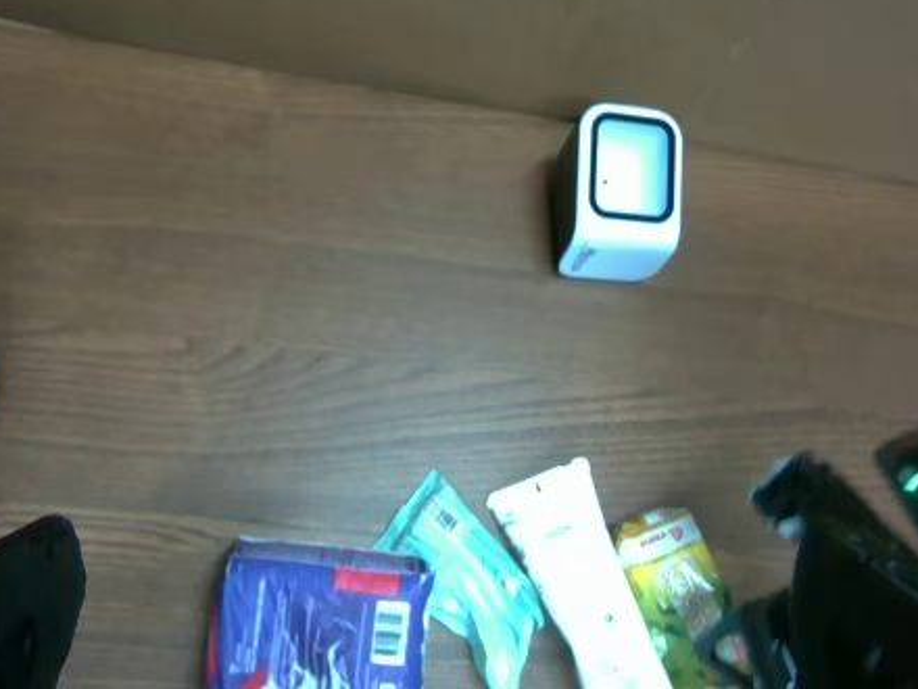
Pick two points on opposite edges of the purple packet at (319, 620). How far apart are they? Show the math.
Real size ≈ 11.7 cm
Opposite edges: (217, 612), (425, 629)
Apparent size = √((425 - 217)² + (629 - 612)²) = 209 px
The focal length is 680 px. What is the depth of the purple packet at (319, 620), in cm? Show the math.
Depth = focal length × real size / apparent size = 680 × 11.7 / 209 = 38.1 cm
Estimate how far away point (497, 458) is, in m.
0.504
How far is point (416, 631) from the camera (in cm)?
38.5
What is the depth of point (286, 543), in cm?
42.7
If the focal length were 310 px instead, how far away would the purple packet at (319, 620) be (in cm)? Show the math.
Depth = focal length × real size / apparent size = 310 × 11.7 / 209 = 17.4 cm
